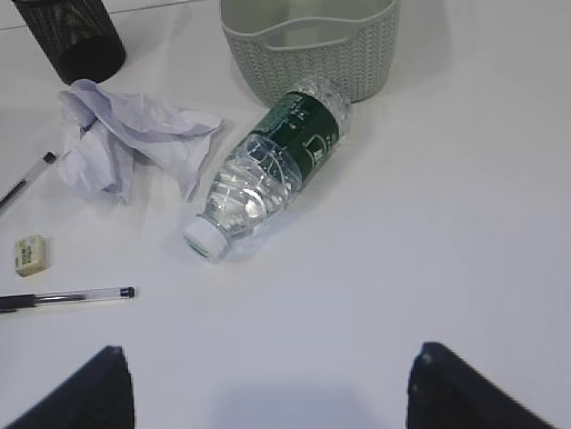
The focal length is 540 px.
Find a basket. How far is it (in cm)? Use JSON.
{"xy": [283, 41], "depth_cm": 45.0}
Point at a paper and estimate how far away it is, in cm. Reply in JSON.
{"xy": [106, 125], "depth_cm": 45.7}
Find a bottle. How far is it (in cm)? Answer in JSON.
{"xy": [286, 149], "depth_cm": 41.5}
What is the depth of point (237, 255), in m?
0.432
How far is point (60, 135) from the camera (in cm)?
55.8
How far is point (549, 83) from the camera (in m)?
0.468
